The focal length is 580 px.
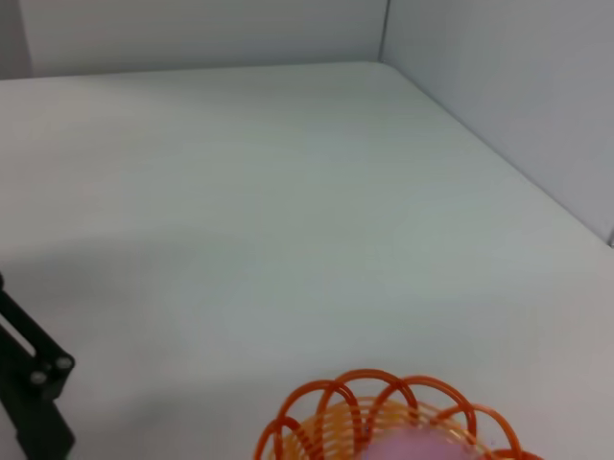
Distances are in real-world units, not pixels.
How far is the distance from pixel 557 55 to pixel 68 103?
0.44 m

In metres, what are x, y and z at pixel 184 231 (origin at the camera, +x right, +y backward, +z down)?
(-0.091, -0.413, 0.000)

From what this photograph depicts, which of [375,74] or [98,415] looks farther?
[375,74]

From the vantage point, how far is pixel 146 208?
1.416ft

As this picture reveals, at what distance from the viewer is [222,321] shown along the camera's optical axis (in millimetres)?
345

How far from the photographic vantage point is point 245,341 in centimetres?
33.3

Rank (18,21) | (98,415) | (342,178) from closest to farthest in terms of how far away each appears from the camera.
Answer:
(98,415) → (342,178) → (18,21)

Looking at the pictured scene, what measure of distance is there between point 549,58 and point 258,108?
0.27 meters

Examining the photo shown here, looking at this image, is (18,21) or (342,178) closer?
(342,178)

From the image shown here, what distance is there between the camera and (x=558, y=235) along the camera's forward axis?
0.45 meters

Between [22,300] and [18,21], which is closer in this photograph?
[22,300]

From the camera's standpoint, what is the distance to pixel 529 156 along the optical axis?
0.51m

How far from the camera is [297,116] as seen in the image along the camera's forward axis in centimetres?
58.1

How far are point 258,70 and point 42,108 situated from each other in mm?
237

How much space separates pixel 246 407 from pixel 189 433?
0.03 meters

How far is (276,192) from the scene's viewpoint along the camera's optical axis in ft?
1.52

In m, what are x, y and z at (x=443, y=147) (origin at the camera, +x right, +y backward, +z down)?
(0.123, -0.551, -0.080)

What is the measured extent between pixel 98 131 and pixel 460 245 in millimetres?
329

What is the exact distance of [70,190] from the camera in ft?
1.46

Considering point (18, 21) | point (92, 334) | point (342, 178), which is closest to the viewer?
point (92, 334)

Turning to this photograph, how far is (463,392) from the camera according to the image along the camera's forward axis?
0.32 meters

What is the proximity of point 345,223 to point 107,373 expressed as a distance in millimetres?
201

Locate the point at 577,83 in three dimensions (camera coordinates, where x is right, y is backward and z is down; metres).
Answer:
(0.199, -0.442, -0.112)
